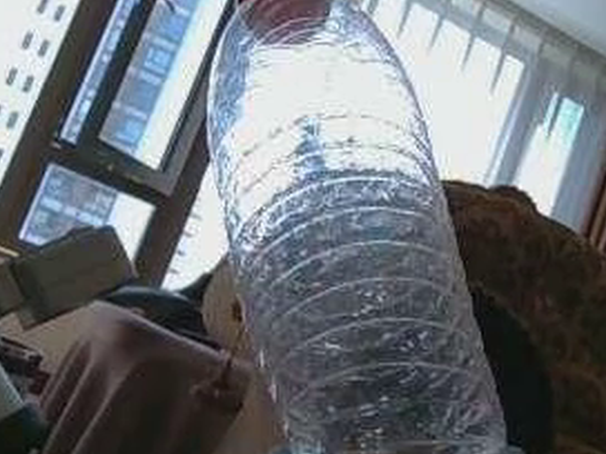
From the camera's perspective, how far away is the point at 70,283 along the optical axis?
323 millimetres

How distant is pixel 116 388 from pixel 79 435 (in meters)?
0.157

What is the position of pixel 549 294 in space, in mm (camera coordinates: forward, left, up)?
(1851, -531, -148)

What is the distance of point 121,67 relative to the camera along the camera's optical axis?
3.617m

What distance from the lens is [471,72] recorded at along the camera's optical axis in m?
3.997

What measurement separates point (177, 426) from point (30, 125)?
1.919m

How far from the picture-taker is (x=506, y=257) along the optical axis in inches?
72.45

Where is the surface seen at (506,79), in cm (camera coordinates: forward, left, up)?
(404.7, -94.9, 68.7)

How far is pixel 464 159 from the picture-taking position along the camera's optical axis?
3.983 metres

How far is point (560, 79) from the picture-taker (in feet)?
13.511

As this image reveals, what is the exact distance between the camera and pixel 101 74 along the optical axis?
363.0cm

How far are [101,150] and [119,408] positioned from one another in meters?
1.856

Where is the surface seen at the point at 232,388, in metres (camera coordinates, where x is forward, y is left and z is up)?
(1.525, 0.122, -0.284)

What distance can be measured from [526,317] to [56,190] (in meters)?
2.367

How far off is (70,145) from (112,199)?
0.275 m

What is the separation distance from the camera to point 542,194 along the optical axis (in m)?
4.068

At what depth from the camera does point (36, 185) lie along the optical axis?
3563 mm
